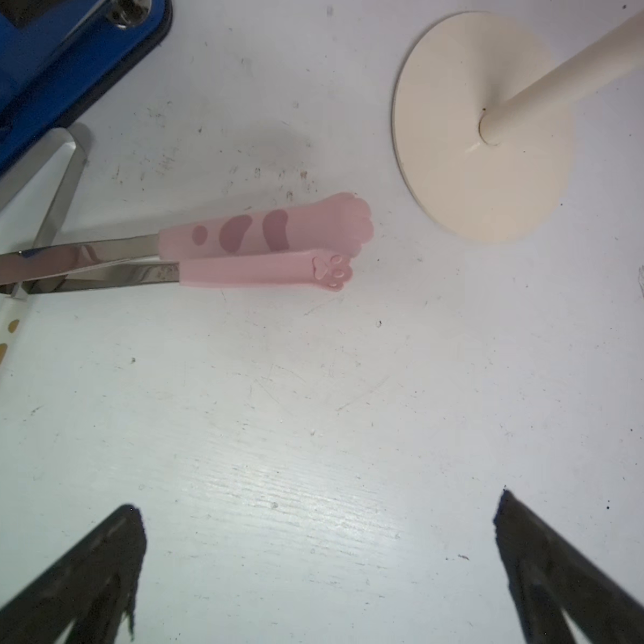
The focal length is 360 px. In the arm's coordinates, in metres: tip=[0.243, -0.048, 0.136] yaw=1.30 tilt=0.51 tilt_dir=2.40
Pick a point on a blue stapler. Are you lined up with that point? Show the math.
Blue stapler: pixel (3, 68)
Spot straight below the gripper: (270, 402)
Gap right in the image ≈ -0.109 m
Gap up in the image ≈ 0.142 m
Image right, in the arm's axes = (cos(yaw), sin(yaw)) = (cos(1.30), sin(1.30)) = (0.267, 0.964)
Image up, in the arm's axes = (-sin(yaw), cos(yaw)) = (-0.964, 0.267)
Move = gap right × image right + gap up × image up = -0.109 × (0.267, 0.964) + 0.142 × (-0.964, 0.267) = (-0.166, -0.067) m
Target = tip + move = (0.243, -0.048) + (-0.166, -0.067) = (0.077, -0.115) m
Distance to move = √((-0.166)² + (-0.067)²) = 0.179 m
Lined up (within 0.02 m)? 0.179 ≥ 0.02, so no
